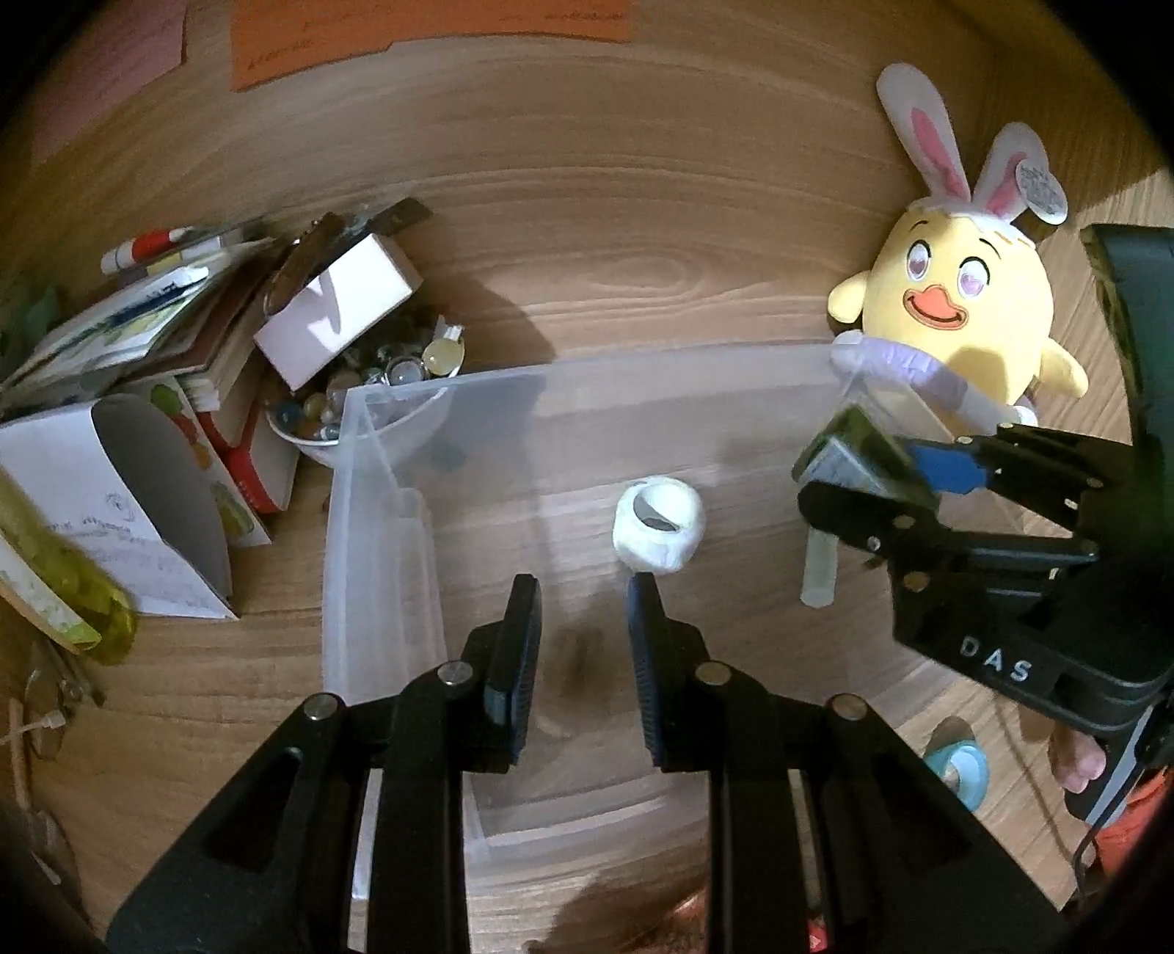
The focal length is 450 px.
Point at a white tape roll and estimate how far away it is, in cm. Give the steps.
Location: (658, 528)
Opposite edges: (615, 519), (703, 530)
Size in the image = sqrt((703 - 615)^2 + (530 - 519)^2) = 89 px
Physical size: about 3.7 cm
Distance = focal length * physical size / size in the image = 450 * 3.7 / 89 = 18.7 cm
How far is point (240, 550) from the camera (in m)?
0.19
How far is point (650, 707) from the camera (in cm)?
7.5
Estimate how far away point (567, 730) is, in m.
0.15
